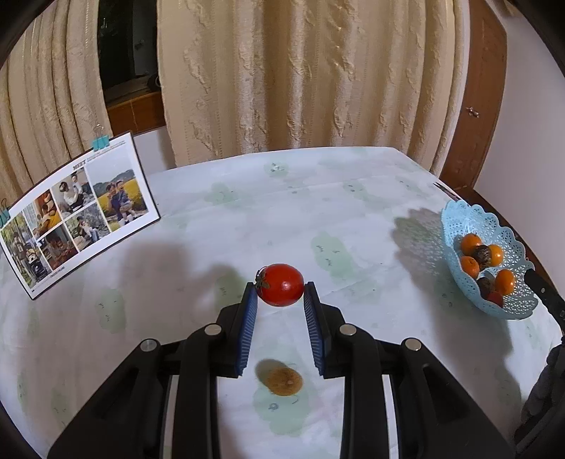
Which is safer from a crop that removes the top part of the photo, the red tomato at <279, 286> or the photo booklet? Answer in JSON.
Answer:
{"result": "the red tomato"}
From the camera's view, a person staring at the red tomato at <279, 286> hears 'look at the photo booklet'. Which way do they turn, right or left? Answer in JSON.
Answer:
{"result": "left"}
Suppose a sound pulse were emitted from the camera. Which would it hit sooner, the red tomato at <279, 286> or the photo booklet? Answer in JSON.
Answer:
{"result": "the red tomato"}
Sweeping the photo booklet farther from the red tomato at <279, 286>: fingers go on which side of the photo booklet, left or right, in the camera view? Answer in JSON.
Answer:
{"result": "right"}
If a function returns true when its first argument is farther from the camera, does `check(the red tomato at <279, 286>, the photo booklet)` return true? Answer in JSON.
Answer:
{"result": "no"}
